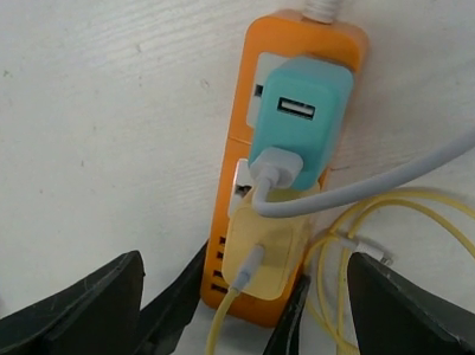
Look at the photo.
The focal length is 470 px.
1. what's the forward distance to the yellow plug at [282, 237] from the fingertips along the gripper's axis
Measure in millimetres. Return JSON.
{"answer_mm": 27}
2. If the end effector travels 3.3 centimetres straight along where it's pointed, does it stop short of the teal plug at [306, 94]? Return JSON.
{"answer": true}
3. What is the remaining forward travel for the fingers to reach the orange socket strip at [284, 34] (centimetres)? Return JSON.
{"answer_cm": 9.2}
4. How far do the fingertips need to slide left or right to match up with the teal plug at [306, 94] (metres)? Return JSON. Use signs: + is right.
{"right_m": 0.021}
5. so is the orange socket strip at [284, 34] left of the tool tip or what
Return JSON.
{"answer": false}
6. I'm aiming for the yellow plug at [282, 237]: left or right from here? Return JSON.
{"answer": "right"}
